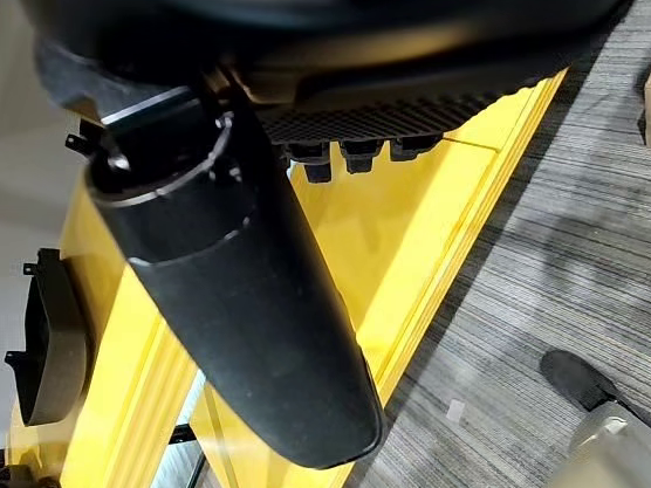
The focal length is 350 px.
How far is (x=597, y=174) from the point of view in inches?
23.59

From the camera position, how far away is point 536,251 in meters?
0.637

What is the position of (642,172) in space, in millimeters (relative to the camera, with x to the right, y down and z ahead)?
(492, -110, 561)

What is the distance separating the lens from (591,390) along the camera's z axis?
1.713ft

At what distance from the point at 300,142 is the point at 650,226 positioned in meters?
0.673

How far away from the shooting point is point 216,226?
6.1 centimetres

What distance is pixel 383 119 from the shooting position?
7.4 centimetres

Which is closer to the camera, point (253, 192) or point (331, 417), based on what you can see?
point (253, 192)

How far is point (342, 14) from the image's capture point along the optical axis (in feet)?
0.162

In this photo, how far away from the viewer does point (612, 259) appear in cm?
56.2

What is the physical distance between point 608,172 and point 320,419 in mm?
703

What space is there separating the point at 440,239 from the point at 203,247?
54.0 centimetres

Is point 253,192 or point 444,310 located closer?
point 253,192

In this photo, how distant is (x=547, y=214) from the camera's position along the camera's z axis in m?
0.638

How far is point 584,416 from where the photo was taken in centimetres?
54.3

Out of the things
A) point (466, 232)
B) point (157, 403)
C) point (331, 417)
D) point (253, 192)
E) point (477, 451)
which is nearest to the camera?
point (253, 192)

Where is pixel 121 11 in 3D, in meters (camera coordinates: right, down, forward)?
(-0.027, -0.030, 0.049)

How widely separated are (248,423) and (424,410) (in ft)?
2.403

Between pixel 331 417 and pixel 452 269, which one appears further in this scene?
pixel 452 269

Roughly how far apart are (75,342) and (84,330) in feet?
0.064

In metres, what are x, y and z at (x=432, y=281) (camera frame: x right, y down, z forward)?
(0.170, 0.059, 0.564)

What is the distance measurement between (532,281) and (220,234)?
691 mm

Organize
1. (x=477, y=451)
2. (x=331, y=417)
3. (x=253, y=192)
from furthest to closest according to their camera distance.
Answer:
(x=477, y=451), (x=331, y=417), (x=253, y=192)
